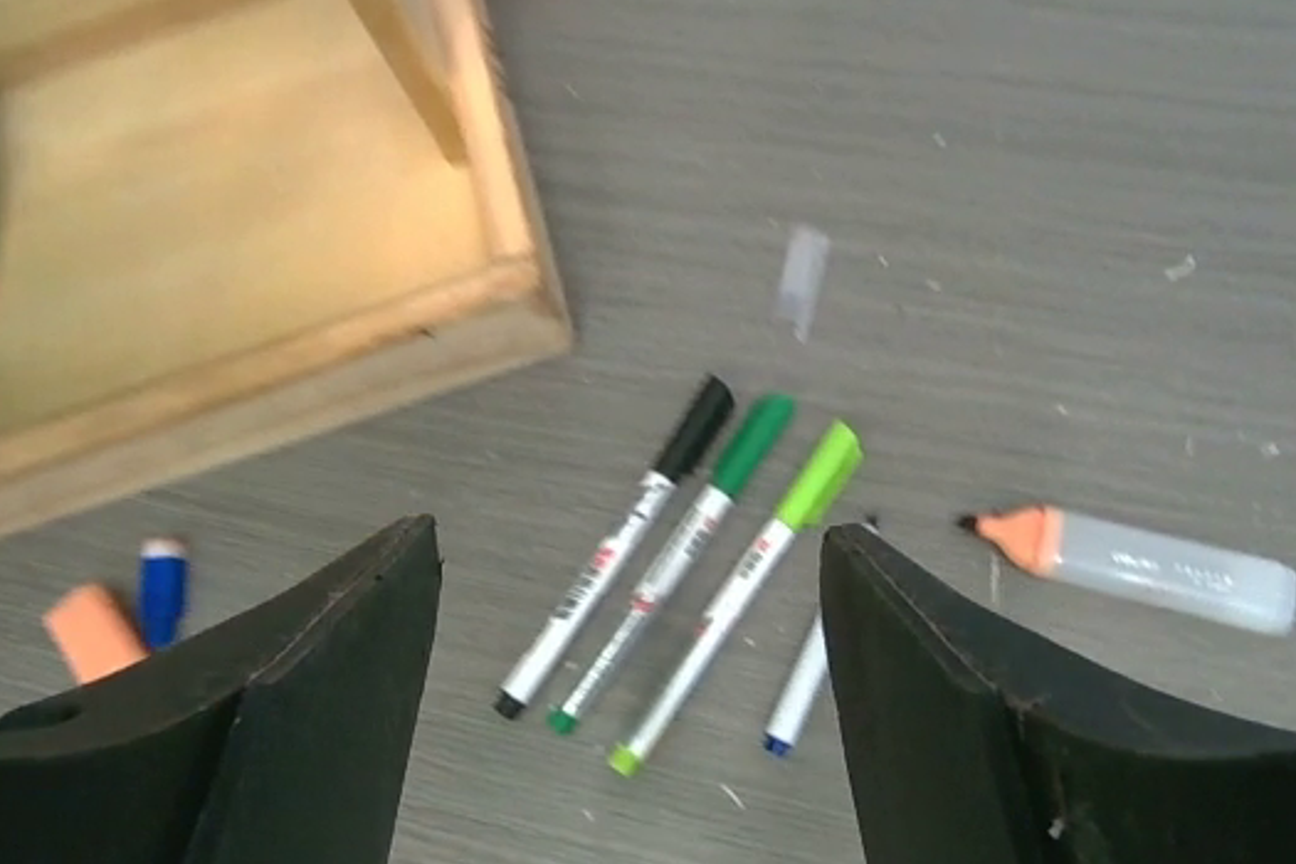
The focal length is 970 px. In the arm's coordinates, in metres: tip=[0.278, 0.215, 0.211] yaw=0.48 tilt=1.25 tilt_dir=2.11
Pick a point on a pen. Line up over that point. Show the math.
Pen: pixel (838, 452)
Going straight down, the gripper lands at: (730, 682)
Offset right in the image ≈ 0.041 m
Offset up in the image ≈ 0.077 m
Image right, in the arm's axes = (cos(yaw), sin(yaw)) = (cos(0.48), sin(0.48)) = (0.887, 0.462)
Image up, in the arm's axes = (-sin(yaw), cos(yaw)) = (-0.462, 0.887)
Move = offset right × image right + offset up × image up = 0.041 × (0.887, 0.462) + 0.077 × (-0.462, 0.887) = (0.001, 0.087) m
Target = tip + move = (0.278, 0.215) + (0.001, 0.087) = (0.279, 0.302) m
Distance to move = √(0.001² + 0.087²) = 0.087 m
Lined up before moving (within 0.02 m)? 0.087 ≥ 0.02, so no
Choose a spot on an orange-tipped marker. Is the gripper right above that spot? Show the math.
Orange-tipped marker: pixel (1223, 586)
Going straight down, the gripper lands at: (730, 682)
Offset right in the image ≈ 0.158 m
Offset up in the image ≈ 0.026 m
Image right, in the arm's axes = (cos(yaw), sin(yaw)) = (cos(0.48), sin(0.48)) = (0.887, 0.462)
Image up, in the arm's axes = (-sin(yaw), cos(yaw)) = (-0.462, 0.887)
Move = offset right × image right + offset up × image up = 0.158 × (0.887, 0.462) + 0.026 × (-0.462, 0.887) = (0.128, 0.096) m
Target = tip + move = (0.278, 0.215) + (0.128, 0.096) = (0.406, 0.311) m
Distance to move = √(0.128² + 0.096²) = 0.160 m
Lined up (within 0.02 m)? 0.160 ≥ 0.02, so no
